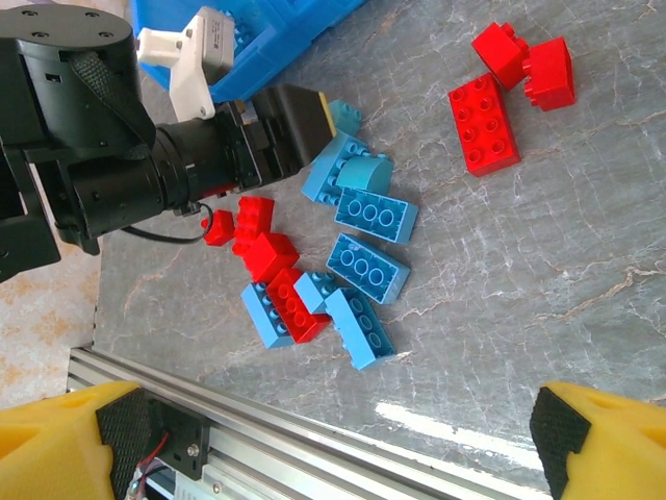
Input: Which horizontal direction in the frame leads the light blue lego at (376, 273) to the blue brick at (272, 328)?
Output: left
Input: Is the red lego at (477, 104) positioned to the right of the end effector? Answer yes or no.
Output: yes
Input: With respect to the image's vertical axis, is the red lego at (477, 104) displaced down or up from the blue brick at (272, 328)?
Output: up
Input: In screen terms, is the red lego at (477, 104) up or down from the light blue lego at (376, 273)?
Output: up
